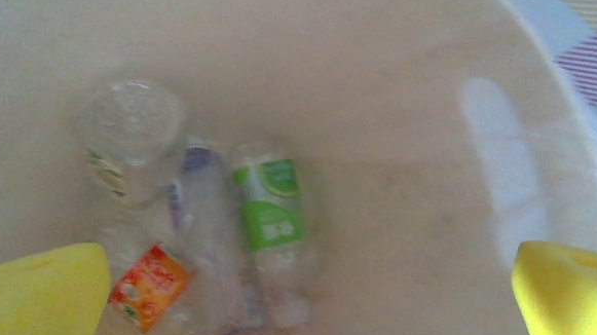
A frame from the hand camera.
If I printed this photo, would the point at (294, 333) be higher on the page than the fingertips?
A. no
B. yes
A. no
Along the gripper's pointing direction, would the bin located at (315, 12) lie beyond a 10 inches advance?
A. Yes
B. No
B. No
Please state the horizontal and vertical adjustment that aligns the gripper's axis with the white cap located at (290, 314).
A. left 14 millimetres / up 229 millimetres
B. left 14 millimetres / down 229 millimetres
B. left 14 millimetres / down 229 millimetres
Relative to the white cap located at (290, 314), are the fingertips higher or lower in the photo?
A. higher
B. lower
A. higher
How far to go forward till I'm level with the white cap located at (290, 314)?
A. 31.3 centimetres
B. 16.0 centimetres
B. 16.0 centimetres
